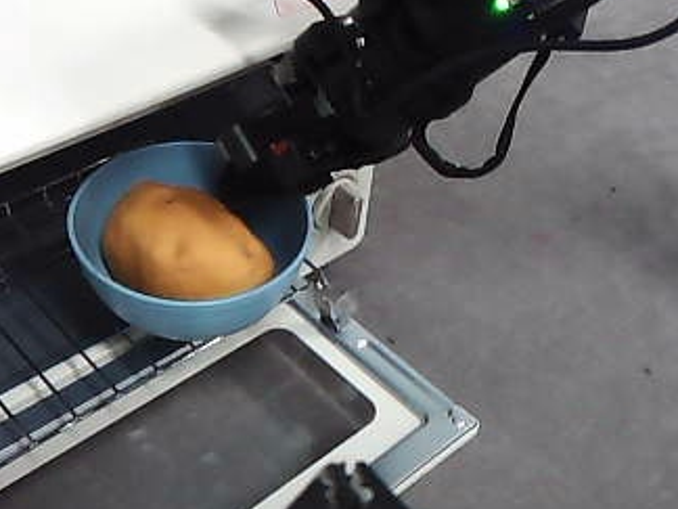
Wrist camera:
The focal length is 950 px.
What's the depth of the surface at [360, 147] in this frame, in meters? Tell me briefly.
Around 0.458 m.

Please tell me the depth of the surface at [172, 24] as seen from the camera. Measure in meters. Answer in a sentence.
That's 0.472 m.

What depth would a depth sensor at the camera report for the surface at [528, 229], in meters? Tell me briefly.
Looks like 0.699 m.

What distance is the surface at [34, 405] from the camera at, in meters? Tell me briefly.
Somewhere near 0.505 m.

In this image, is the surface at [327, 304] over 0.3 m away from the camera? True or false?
True

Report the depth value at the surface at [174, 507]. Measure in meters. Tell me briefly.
0.510 m.

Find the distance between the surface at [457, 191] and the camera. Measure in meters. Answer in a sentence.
The camera is 0.725 m from the surface at [457, 191].

